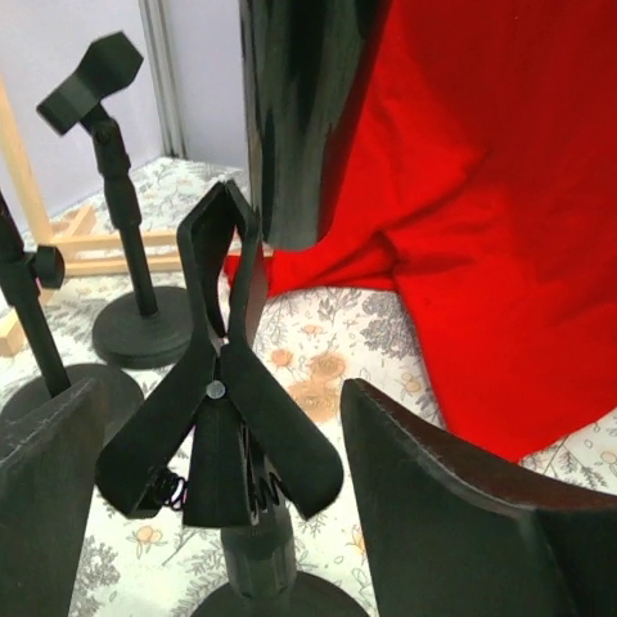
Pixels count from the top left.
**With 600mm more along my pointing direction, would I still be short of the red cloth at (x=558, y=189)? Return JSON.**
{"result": false}

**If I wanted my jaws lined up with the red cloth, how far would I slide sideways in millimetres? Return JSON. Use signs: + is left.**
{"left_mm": -273}

